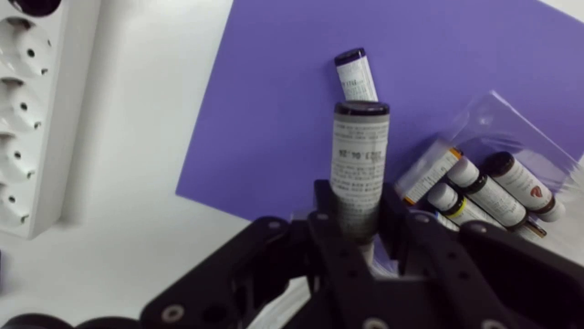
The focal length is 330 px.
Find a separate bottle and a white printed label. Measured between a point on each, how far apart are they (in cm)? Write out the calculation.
Separate bottle: pixel (503, 168), depth ≈ 27.8 cm
White printed label: pixel (353, 72), depth ≈ 25.2 cm
Difference across the image ≈ 14.8 cm
Depth difference = 27.8 - 25.2 = 2.6 cm
Straight-line distance = √(difference across the image² + depth difference²) = √(14.8² + 2.6²) = 15.0 cm
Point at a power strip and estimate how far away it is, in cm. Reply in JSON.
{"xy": [47, 28], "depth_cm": 22.9}
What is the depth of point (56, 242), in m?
0.331
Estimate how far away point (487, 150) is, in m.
0.295
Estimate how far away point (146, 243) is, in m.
0.332
